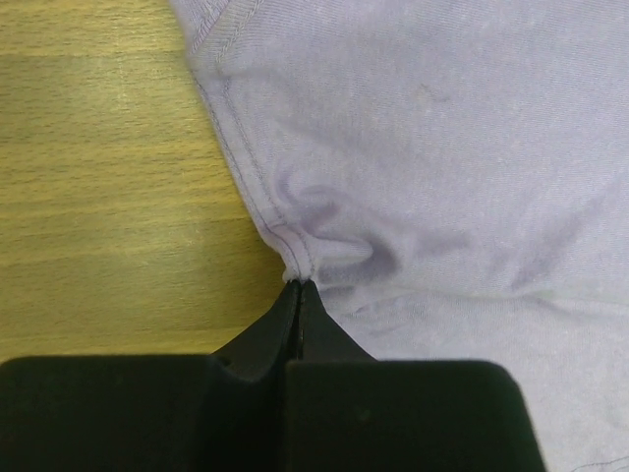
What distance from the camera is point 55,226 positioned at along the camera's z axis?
13.7 centimetres

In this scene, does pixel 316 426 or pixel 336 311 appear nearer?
pixel 316 426

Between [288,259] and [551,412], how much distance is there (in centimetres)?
16.5

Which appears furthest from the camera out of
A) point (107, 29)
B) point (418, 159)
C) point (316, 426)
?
point (418, 159)

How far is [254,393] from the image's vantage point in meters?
0.045

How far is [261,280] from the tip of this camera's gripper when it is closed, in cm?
1.7

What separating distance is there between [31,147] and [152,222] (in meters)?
0.045

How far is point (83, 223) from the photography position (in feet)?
0.451

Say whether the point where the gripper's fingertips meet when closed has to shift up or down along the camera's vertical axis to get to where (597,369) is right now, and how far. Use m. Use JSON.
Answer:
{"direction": "down", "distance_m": 0.046}

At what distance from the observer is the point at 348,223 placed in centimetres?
14.8

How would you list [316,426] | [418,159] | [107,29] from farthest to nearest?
[418,159], [107,29], [316,426]

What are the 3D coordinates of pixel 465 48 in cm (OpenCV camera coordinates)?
(5.1, -6.6, 13.1)

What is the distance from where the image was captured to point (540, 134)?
0.146 m

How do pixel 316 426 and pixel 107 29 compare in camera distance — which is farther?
pixel 107 29

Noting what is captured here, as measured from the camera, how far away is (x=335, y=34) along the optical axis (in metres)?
0.124

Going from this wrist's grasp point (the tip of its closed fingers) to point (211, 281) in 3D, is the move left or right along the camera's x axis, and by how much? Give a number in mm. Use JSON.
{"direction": "left", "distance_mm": 35}

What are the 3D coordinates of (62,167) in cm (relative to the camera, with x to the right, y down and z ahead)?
(-8.7, -2.5, 13.0)

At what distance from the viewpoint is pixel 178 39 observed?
121 millimetres

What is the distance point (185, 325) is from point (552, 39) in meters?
0.175

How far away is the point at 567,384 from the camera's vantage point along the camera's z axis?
19.3 cm

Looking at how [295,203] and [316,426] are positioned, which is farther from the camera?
[295,203]

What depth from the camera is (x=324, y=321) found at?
0.101 m

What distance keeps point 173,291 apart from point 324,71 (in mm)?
100

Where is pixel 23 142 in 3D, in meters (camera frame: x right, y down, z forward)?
(-0.097, -0.033, 0.126)

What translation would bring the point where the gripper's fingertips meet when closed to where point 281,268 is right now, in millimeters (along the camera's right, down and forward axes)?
(-8, -7, 5)

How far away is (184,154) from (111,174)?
1.03 inches
